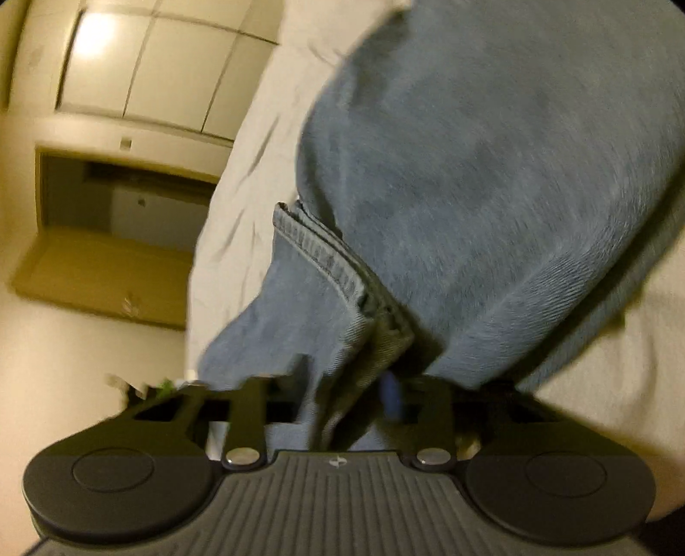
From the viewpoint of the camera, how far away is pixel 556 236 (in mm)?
81

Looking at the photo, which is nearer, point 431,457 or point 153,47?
point 431,457

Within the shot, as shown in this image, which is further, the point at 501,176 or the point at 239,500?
the point at 501,176

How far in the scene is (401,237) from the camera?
135 millimetres

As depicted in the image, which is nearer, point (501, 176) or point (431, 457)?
point (431, 457)

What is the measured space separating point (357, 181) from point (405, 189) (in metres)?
0.032

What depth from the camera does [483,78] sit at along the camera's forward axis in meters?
0.110

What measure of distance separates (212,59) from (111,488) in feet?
7.931

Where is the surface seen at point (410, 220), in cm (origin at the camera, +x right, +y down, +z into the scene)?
(2.9, -2.4, 13.2)

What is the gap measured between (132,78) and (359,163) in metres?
2.479

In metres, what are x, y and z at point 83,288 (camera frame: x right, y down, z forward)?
(-1.879, 0.050, 1.802)

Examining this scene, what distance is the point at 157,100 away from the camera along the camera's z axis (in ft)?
5.837

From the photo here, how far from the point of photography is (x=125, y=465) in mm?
44

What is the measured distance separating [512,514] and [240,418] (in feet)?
0.203

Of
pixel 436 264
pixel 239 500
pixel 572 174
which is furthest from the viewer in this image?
pixel 436 264

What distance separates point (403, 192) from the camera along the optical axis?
5.41 inches

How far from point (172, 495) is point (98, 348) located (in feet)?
7.703

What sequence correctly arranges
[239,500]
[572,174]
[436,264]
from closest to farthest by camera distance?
[239,500] → [572,174] → [436,264]

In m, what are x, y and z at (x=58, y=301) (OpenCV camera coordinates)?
(-2.013, 0.135, 1.635)

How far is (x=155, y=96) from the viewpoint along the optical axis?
1755 millimetres

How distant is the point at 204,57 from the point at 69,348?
2.163 meters

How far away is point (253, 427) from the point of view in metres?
0.066

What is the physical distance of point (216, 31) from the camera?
1571mm
